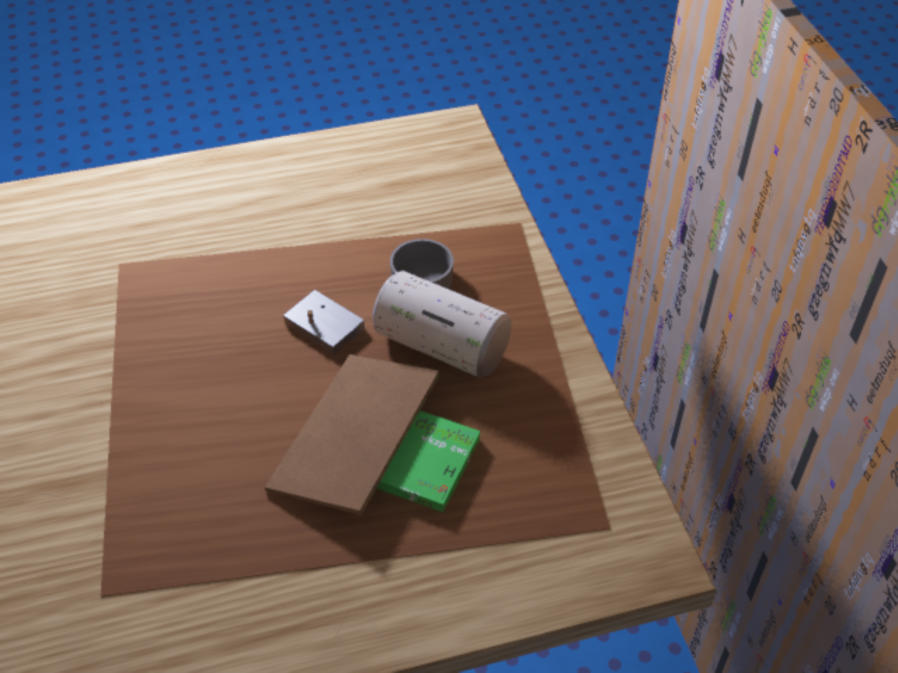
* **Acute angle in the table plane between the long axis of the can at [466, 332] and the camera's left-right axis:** 30°
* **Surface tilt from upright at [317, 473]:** 78°
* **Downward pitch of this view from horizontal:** 48°
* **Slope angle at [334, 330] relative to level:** 0°
